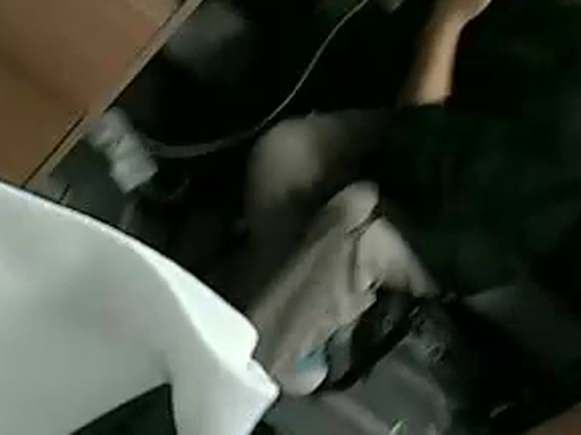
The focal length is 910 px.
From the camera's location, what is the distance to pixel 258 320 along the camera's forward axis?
1.502 m

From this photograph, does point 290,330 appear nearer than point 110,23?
No

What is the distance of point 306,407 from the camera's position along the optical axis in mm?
1859

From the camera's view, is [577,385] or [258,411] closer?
[258,411]

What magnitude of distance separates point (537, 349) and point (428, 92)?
1.017 meters

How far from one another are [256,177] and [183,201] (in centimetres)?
31.6

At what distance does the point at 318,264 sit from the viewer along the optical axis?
4.640ft

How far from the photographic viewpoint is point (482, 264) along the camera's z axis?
145.9 centimetres

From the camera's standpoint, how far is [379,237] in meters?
1.381

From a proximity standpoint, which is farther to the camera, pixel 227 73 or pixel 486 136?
pixel 227 73

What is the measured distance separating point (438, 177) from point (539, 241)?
0.763 ft

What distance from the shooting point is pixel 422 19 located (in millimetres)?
1543

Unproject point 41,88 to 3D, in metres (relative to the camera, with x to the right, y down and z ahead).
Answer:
(-0.331, -0.172, 1.216)

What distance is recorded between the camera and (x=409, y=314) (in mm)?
1880

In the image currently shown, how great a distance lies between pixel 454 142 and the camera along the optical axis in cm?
137.5

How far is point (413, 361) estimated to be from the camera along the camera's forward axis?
2.225 meters

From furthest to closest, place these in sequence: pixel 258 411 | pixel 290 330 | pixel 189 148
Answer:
1. pixel 189 148
2. pixel 290 330
3. pixel 258 411

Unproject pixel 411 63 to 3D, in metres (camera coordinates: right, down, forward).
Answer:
(0.199, -0.252, 1.535)

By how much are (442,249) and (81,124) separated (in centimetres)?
57.8

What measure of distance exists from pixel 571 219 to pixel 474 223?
0.579 feet

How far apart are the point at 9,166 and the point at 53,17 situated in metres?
0.232

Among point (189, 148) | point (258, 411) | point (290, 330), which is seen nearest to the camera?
point (258, 411)

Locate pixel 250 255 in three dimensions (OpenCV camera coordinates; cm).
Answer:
(-7.4, 7.1, 166.9)
